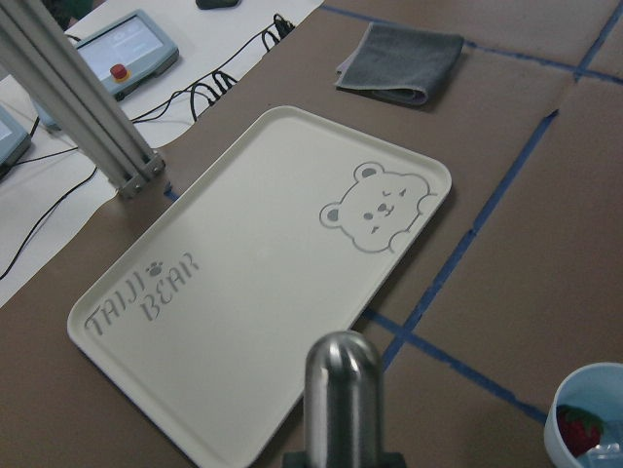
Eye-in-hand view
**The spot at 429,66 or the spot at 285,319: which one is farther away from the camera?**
The spot at 429,66.

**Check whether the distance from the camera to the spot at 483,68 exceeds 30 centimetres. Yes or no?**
Yes.

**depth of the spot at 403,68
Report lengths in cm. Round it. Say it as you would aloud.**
Fifty-eight centimetres.

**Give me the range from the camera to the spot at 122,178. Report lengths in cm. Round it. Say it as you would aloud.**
Fifty-six centimetres.

